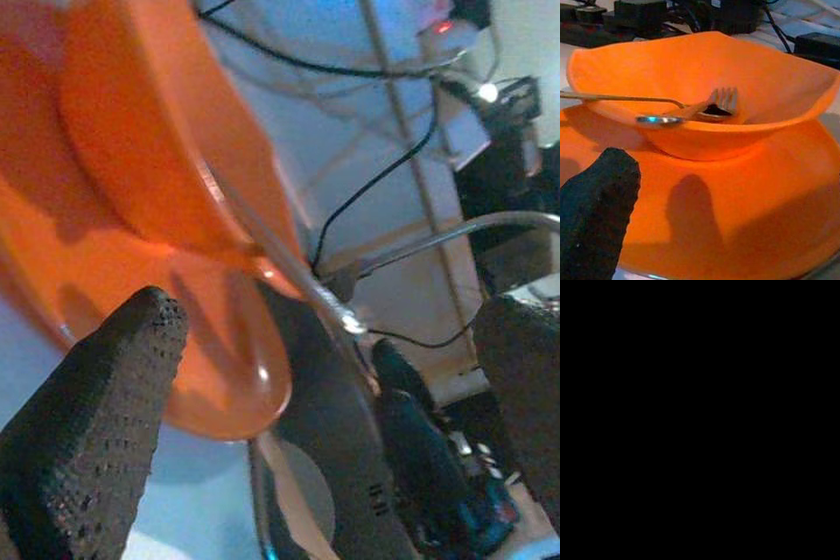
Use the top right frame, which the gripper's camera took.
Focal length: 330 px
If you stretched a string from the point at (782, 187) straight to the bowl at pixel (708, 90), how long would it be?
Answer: 13.0 cm
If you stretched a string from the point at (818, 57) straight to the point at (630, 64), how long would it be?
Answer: 28.3 cm
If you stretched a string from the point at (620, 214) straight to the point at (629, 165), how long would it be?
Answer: 1.5 cm
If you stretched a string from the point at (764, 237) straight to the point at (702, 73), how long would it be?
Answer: 18.0 cm
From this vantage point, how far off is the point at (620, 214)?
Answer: 8.4 cm
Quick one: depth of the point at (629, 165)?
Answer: 9.3 cm
